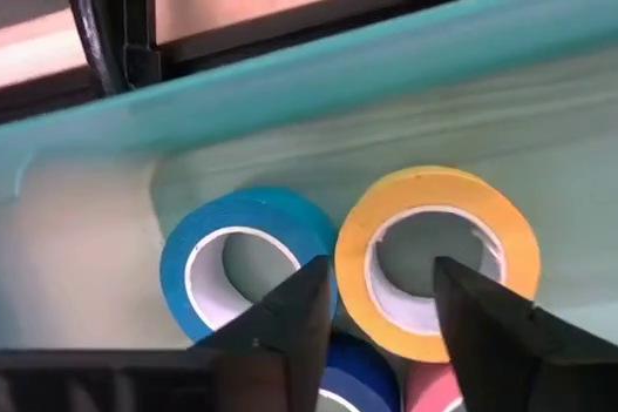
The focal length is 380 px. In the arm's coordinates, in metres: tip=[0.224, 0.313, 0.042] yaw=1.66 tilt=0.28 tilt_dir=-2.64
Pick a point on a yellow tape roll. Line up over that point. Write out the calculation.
Yellow tape roll: pixel (394, 315)
Going straight down, the gripper lands at: (386, 259)
Offset right in the picture ≈ 0.003 m
Offset up in the picture ≈ -0.014 m
Picture right, in the arm's axes = (cos(yaw), sin(yaw)) = (cos(1.66), sin(1.66)) = (-0.089, 0.996)
Picture up, in the arm's axes = (-sin(yaw), cos(yaw)) = (-0.996, -0.089)
Move = offset right * picture right + offset up * picture up = 0.003 * (-0.089, 0.996) + (-0.014) * (-0.996, -0.089) = (0.014, 0.004) m
Target = tip + move = (0.224, 0.313) + (0.014, 0.004) = (0.238, 0.317) m
Length of the move = sqrt(0.014^2 + 0.004^2) = 0.015 m
Lined up to begin with (within 0.02 m)? 0.015 < 0.02, so yes
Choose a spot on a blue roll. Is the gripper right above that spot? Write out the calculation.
Blue roll: pixel (360, 383)
Going straight down, the gripper lands at: (386, 259)
Offset right in the picture ≈ -0.008 m
Offset up in the picture ≈ -0.038 m
Picture right, in the arm's axes = (cos(yaw), sin(yaw)) = (cos(1.66), sin(1.66)) = (-0.089, 0.996)
Picture up, in the arm's axes = (-sin(yaw), cos(yaw)) = (-0.996, -0.089)
Move = offset right * picture right + offset up * picture up = -0.008 * (-0.089, 0.996) + (-0.038) * (-0.996, -0.089) = (0.039, -0.005) m
Target = tip + move = (0.224, 0.313) + (0.039, -0.005) = (0.263, 0.308) m
Length of the move = sqrt(0.039^2 + (-0.005)^2) = 0.039 m
Lined up (within 0.02 m)? 0.039 >= 0.02, so no
